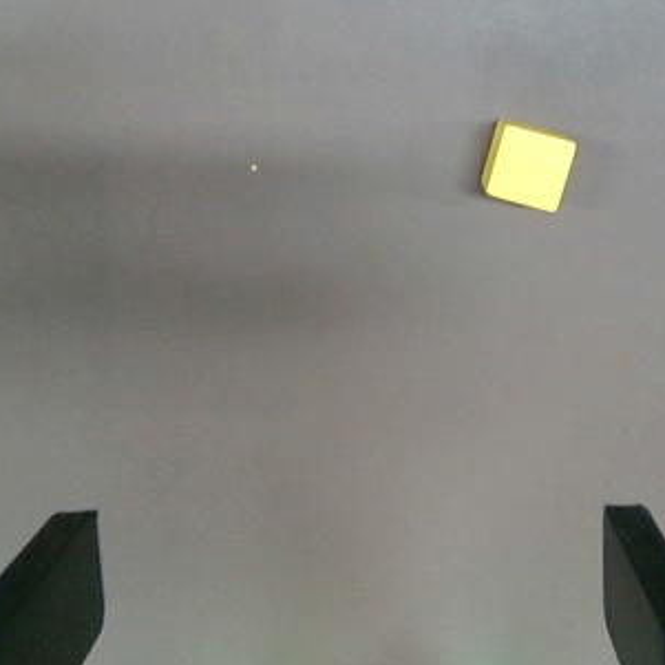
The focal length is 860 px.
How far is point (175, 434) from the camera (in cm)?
66.6
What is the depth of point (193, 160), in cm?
62.4
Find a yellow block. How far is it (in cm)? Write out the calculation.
Position in the image: (529, 160)
Endpoints: (490, 155), (566, 177)
Apparent size = √((566 − 490)² + (177 − 155)²) = 79 px
Actual size ≈ 5.4 cm
Depth = focal length × actual size ÷ apparent size = 860 × 5.4 ÷ 79 = 58.8 cm
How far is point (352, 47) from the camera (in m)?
0.608
